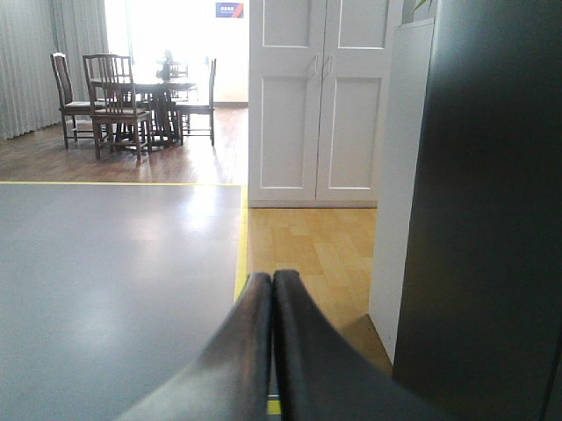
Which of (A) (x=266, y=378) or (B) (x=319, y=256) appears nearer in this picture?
(A) (x=266, y=378)

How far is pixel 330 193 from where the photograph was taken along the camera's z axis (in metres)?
2.83

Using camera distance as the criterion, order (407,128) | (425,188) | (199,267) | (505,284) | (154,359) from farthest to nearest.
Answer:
(199,267) > (154,359) > (407,128) > (425,188) > (505,284)

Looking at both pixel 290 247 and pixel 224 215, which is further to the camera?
pixel 224 215

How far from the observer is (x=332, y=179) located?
280.4 cm

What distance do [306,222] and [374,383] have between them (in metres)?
2.55

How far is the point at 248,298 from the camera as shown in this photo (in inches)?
3.99

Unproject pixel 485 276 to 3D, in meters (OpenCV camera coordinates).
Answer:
(0.394, 0.153, 0.806)

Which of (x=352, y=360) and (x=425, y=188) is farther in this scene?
(x=425, y=188)

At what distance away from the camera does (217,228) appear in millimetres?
2572

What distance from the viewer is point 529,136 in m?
0.68

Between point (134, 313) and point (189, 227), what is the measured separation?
0.87 metres

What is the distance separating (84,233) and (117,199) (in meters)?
0.59

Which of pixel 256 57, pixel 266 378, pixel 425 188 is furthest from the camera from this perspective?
pixel 256 57

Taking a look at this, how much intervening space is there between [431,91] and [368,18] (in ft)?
5.64

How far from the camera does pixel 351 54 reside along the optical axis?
2.59m

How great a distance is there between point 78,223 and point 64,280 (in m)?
0.72

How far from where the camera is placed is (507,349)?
2.417ft

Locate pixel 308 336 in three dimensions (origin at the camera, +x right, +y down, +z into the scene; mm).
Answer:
(7, 27, 83)

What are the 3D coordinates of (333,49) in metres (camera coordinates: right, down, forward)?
(0.362, -0.867, 2.574)

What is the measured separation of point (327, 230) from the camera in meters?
2.49

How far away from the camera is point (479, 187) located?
825 mm

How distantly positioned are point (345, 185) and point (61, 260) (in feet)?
5.65
